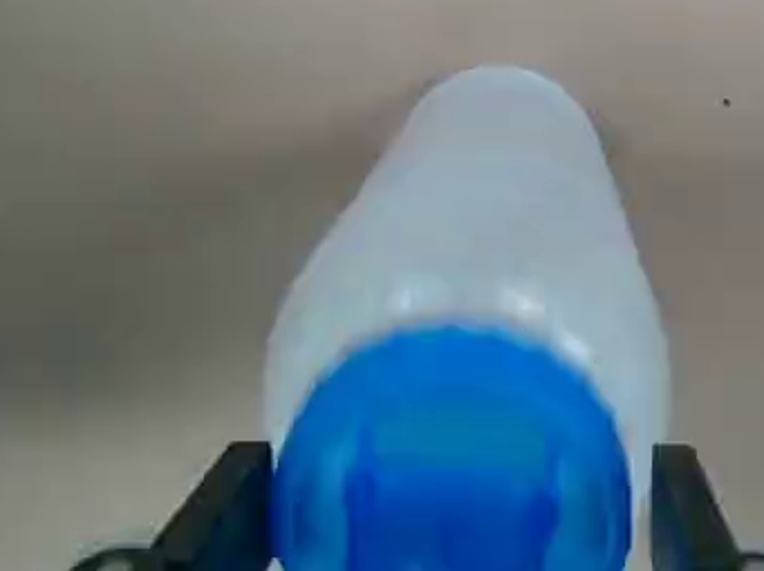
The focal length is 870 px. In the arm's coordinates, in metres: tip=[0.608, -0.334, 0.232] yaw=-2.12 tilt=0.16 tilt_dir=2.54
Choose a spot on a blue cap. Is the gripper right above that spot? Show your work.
Blue cap: at (453, 507)
Spot straight below the gripper: (466, 475)
Gap right in the image ≈ 0.001 m
Gap up in the image ≈ 0.017 m (measured parallel to the ground, though from here the point appears below the landing spot)
Image right, in the arm's axes = (cos(yaw), sin(yaw)) = (cos(-2.12), sin(-2.12)) = (-0.522, -0.853)
Image up, in the arm's axes = (-sin(yaw), cos(yaw)) = (0.853, -0.522)
Move = gap right × image right + gap up × image up = 0.001 × (-0.522, -0.853) + 0.017 × (0.853, -0.522) = (0.014, -0.010) m
New position = tip + move = (0.608, -0.334) + (0.014, -0.010) = (0.622, -0.344) m
Distance to move = √(0.014² + (-0.010)²) = 0.017 m
Lined up (within 0.02 m)? 0.017 < 0.02, so yes
